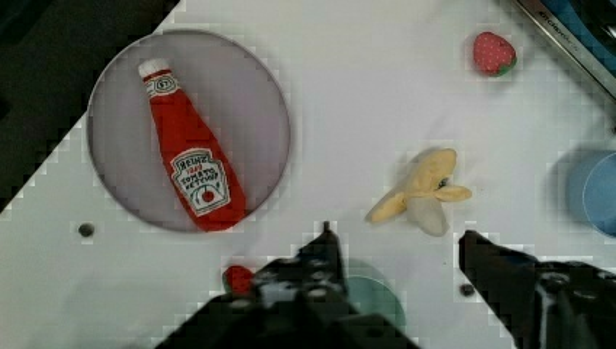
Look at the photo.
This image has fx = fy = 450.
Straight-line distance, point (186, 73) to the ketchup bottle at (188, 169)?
13.0 centimeters

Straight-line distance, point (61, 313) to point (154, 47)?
34.8 centimeters

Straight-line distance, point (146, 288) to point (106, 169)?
15.5 centimeters

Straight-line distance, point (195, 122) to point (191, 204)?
9.6 centimeters

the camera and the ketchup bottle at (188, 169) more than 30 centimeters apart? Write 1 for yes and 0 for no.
1

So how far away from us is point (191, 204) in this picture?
51.8 centimeters

